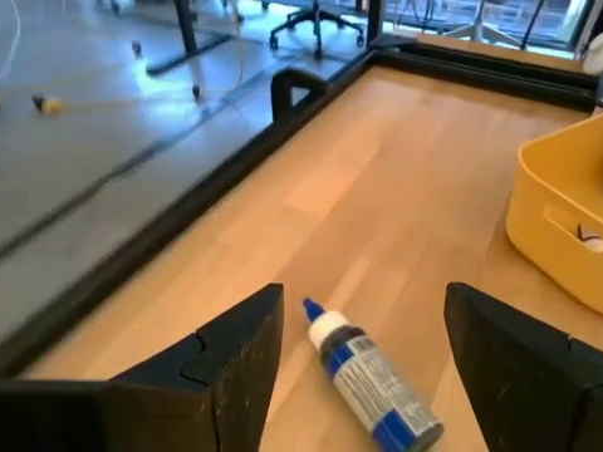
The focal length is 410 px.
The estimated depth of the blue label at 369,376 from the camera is 229 mm.
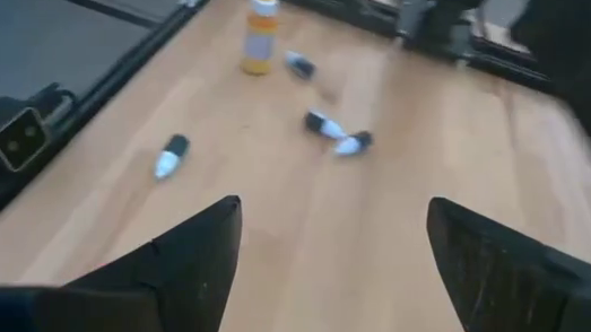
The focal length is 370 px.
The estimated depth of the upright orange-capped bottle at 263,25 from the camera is 416 mm.
